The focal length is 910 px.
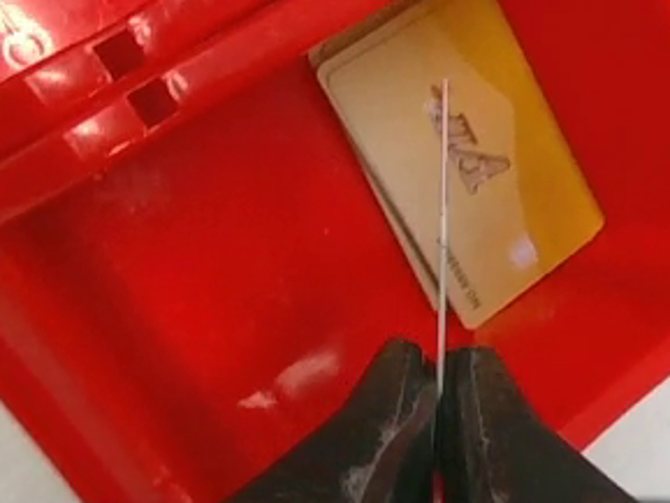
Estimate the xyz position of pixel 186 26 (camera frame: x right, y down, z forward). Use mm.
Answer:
(-26, -40, 168)

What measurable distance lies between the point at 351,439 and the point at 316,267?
160 millimetres

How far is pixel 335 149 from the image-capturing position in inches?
10.12

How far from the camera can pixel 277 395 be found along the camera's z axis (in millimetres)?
258

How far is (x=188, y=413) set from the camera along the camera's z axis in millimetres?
247

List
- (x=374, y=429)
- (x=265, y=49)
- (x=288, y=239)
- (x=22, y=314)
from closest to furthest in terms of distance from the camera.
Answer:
(x=374, y=429) < (x=265, y=49) < (x=22, y=314) < (x=288, y=239)

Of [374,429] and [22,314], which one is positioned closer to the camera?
[374,429]

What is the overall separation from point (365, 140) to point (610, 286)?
3.14 inches

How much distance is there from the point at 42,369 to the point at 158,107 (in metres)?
0.069

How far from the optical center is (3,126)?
16.6 centimetres

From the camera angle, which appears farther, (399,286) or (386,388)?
(399,286)

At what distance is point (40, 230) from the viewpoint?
8.87 inches

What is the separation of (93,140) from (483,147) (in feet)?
0.435

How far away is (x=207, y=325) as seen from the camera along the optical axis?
0.249 metres

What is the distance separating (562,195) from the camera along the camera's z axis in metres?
0.276

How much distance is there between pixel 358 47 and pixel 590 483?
18.4cm

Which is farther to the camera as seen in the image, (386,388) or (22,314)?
(22,314)

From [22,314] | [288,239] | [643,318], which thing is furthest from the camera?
[288,239]

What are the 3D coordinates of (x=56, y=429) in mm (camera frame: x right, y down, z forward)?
(-60, 39, 207)

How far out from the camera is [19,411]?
20.7cm

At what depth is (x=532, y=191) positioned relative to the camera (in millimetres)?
272

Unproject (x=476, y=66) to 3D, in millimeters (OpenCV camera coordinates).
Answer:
(41, -54, 262)

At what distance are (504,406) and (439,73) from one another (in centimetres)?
16.6
